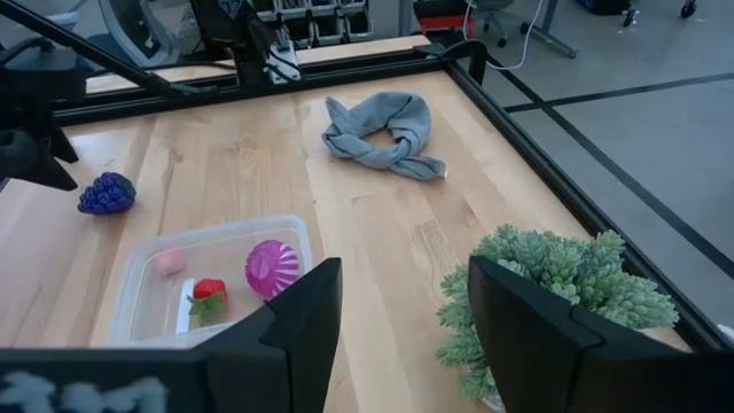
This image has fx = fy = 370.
Between the surface at column 99, row 173 and the small strawberry at column 209, row 295, the distance is 327 mm.
The photo places the surface at column 623, row 313 at a depth of 216 mm.
Of the small strawberry at column 209, row 295 and the surface at column 176, row 122, the one nearer the lens is the small strawberry at column 209, row 295.
Comparing the surface at column 224, row 275 with the surface at column 498, row 200, the nearer to the camera is the surface at column 224, row 275.
The estimated distance from the surface at column 404, row 228 to the surface at column 606, row 22 is 3736 mm.
Judging by eye, the surface at column 606, row 22 is 3152 mm from the camera.
The distance between the camera and the surface at column 99, row 173 comes out to 532 mm.
